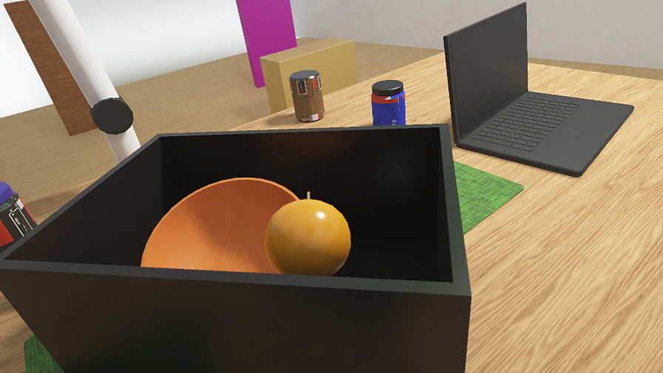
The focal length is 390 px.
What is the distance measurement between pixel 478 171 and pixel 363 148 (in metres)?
0.292

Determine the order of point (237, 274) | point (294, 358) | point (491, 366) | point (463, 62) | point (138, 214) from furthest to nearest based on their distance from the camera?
point (463, 62)
point (138, 214)
point (491, 366)
point (294, 358)
point (237, 274)

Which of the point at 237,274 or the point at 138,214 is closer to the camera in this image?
the point at 237,274

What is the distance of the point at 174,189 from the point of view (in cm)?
55.8

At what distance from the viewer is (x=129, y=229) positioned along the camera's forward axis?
47.2 centimetres

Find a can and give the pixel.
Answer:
[307, 95]

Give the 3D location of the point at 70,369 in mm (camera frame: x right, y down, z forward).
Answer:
(-258, 181, 391)

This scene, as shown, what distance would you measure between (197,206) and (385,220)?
0.240 metres

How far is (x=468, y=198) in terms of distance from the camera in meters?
0.612

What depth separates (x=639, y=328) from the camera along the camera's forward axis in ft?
1.290

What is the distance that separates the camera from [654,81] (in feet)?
3.028

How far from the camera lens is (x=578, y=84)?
0.961m

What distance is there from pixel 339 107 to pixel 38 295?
0.802m

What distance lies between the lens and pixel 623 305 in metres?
0.418

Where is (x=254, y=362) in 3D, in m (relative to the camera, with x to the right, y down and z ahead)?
(-0.063, 0.143, 0.321)

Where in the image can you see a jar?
[388,103]

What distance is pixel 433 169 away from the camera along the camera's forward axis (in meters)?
0.475

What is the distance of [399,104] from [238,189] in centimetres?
47.6

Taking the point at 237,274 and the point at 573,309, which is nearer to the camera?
the point at 237,274

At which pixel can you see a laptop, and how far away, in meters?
(516, 111), 0.843 meters
